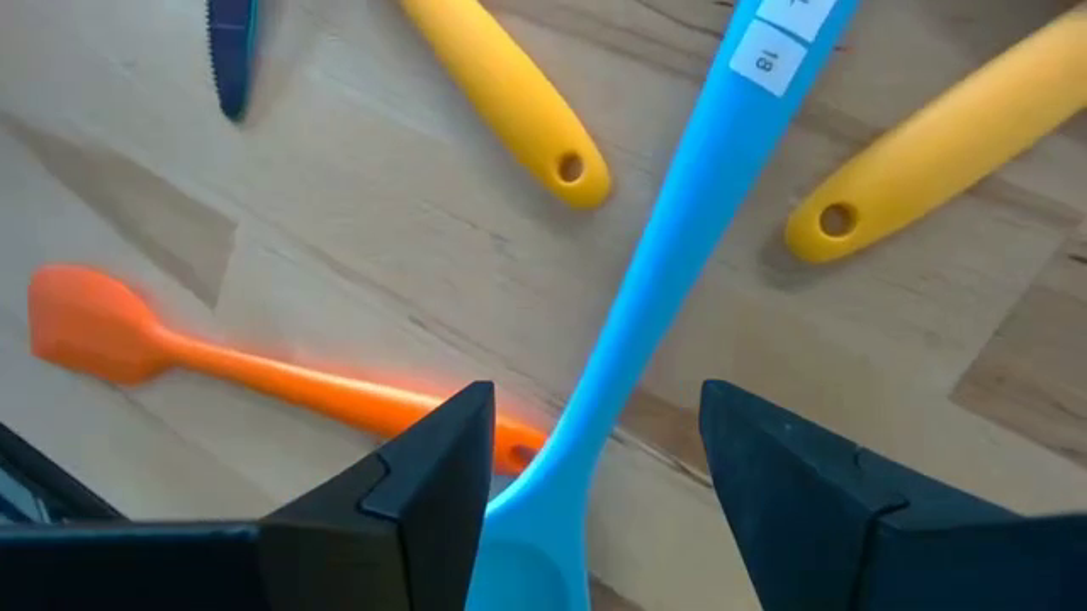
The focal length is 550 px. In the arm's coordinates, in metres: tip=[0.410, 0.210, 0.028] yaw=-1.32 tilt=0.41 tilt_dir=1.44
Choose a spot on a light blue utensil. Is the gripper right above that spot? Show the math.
Light blue utensil: pixel (530, 577)
Going straight down, the gripper lands at: (622, 379)
Gap right in the picture ≈ -0.021 m
Gap up in the picture ≈ -0.055 m
Picture right, in the arm's axes = (cos(yaw), sin(yaw)) = (cos(-1.32), sin(-1.32)) = (0.248, -0.969)
Picture up, in the arm's axes = (-sin(yaw), cos(yaw)) = (0.969, 0.248)
Move = gap right × picture right + gap up × picture up = -0.021 × (0.248, -0.969) + (-0.055) × (0.969, 0.248) = (-0.059, 0.007) m
New position = tip + move = (0.410, 0.210) + (-0.059, 0.007) = (0.351, 0.217) m
Distance to move = √((-0.059)² + 0.007²) = 0.059 m
Lined up (within 0.02 m)? 0.059 ≥ 0.02, so no
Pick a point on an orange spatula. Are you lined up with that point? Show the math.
Orange spatula: pixel (99, 333)
Going straight down, the gripper lands at: (622, 379)
Gap right in the picture ≈ -0.190 m
Gap up in the picture ≈ -0.010 m, after correcting for the viewing angle (in raw pixels, the point is above the landing spot)
Picture right, in the arm's axes = (cos(yaw), sin(yaw)) = (cos(-1.32), sin(-1.32)) = (0.248, -0.969)
Picture up, in the arm's axes = (-sin(yaw), cos(yaw)) = (0.969, 0.248)
Move = gap right × picture right + gap up × picture up = -0.190 × (0.248, -0.969) + (-0.010) × (0.969, 0.248) = (-0.057, 0.182) m
New position = tip + move = (0.410, 0.210) + (-0.057, 0.182) = (0.353, 0.392) m
Distance to move = √((-0.057)² + 0.182²) = 0.191 m
Lined up (within 0.02 m)? 0.191 ≥ 0.02, so no
